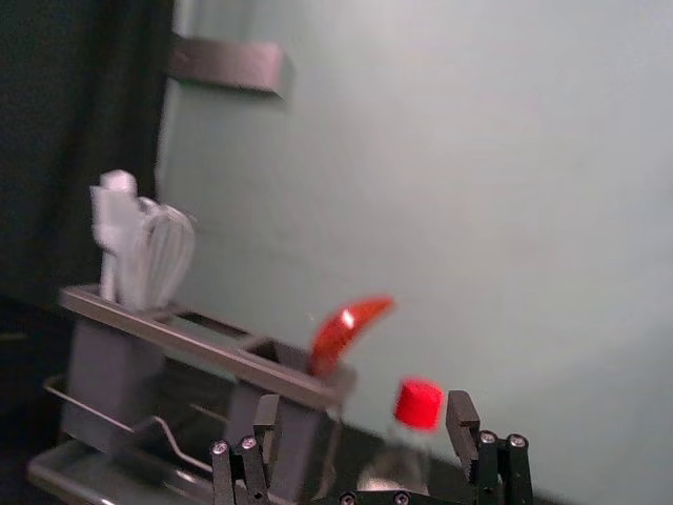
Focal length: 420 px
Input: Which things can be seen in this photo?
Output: There is a utensil holder with white utensils and a shiny red object in it, a clear bottle with a red cap, a bar on a pale wall, dark fabric, and black gripper fingers.
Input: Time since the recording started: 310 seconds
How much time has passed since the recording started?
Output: 310 seconds have passed since the recording started.
Input: Tell me how far into the scene the spot at pixel (379,257) sits, measured from the camera. Answer in centimetres. Tell me briefly.
Output: Maybe 82.1 cm.
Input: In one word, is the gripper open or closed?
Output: Open
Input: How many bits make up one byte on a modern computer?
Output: One byte is made up of eight bits.
Input: How far off is the spot at pixel (506,203) from whoever took this picture, in centimetres? Tell me briefly.
Output: Depth: 75.4 cm.
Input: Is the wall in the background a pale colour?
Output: Yes, it is pale.
Input: How far is the bottle at (409,431) from where the picture was taken, in centimetres? Tell me briefly.
Output: It's about 25.2 cm away.
